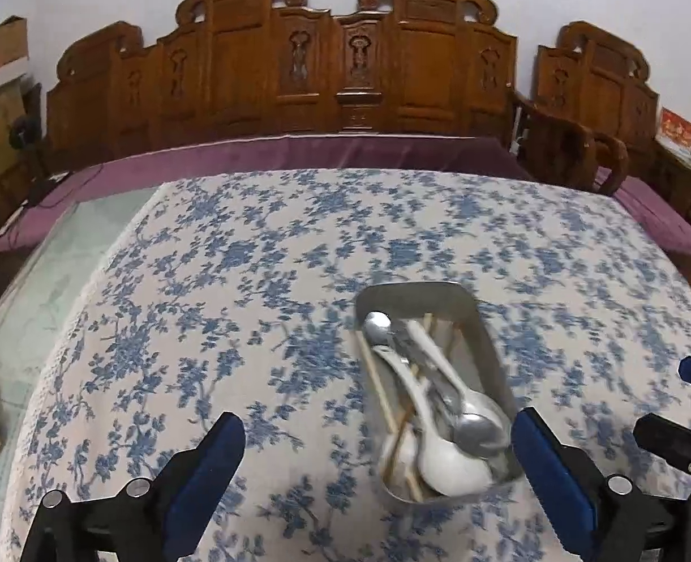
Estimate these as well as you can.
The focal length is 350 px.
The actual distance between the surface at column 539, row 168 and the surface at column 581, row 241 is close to 534 mm.
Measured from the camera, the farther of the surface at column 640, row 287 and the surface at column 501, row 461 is the surface at column 640, row 287.
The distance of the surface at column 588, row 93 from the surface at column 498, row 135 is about 501 mm.
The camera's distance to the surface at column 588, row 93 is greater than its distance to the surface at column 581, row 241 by 538 mm.
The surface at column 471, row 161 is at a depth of 1013 mm.
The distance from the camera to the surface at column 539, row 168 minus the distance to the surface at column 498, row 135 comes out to -260 mm.
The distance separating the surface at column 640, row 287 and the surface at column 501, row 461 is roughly 425 mm.
